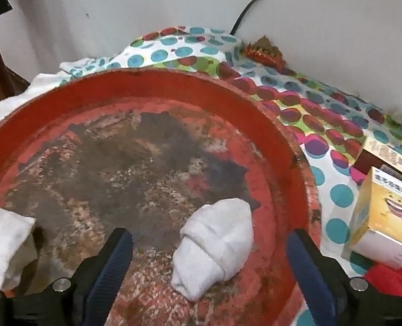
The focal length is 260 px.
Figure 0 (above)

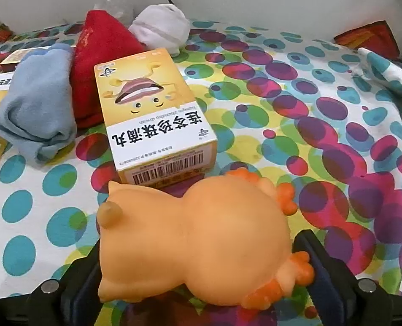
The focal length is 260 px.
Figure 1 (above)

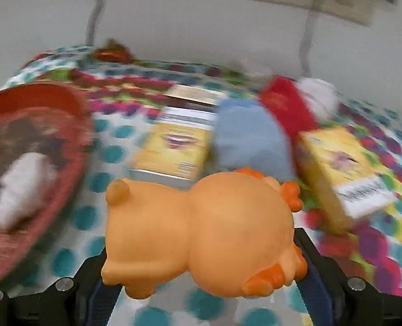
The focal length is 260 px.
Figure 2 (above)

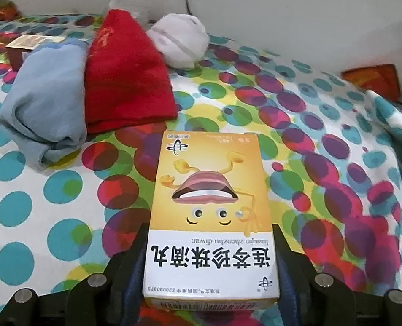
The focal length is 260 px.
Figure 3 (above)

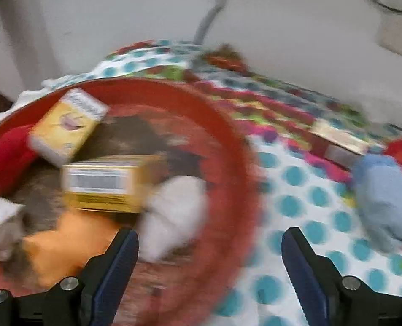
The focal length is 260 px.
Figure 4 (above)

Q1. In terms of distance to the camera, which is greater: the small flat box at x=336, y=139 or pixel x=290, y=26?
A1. pixel x=290, y=26

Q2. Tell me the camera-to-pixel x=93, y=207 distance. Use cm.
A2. 15.7

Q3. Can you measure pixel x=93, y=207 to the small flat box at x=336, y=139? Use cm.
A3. 24.2

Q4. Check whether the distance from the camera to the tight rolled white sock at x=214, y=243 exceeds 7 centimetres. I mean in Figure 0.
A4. Yes.

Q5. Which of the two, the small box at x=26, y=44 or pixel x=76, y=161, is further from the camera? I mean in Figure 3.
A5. small box at x=26, y=44

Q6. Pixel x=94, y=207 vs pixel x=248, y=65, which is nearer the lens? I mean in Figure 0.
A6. pixel x=94, y=207

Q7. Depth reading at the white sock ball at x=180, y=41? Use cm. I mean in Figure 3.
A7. 19.8

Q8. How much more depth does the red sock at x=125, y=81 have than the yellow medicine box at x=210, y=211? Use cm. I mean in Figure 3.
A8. 6.2

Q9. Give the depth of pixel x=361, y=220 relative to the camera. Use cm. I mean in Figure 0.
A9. 17.0

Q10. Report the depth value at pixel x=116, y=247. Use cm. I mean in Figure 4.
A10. 9.3

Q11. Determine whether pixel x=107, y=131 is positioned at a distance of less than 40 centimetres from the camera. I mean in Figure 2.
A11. Yes.

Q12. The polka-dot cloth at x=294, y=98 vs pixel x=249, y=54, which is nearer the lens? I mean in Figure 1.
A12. polka-dot cloth at x=294, y=98

